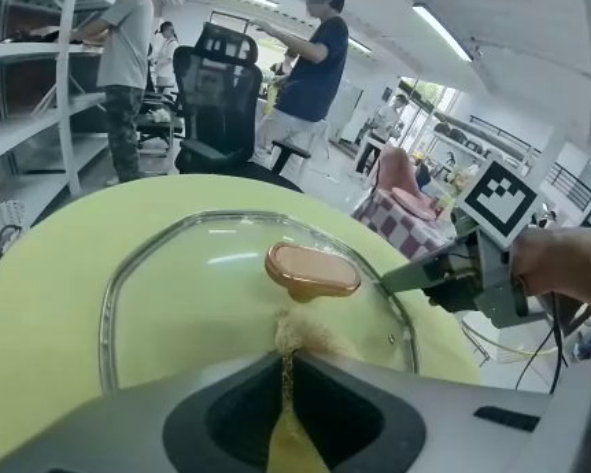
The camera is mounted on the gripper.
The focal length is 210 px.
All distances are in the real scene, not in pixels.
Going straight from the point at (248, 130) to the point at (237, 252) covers 1125 millimeters.
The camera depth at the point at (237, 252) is 224 millimeters.
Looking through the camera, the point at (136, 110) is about 998 millimeters away.
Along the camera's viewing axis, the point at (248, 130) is 1129 millimeters out.
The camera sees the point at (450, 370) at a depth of 197 millimeters.
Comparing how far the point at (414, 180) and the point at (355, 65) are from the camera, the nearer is the point at (414, 180).
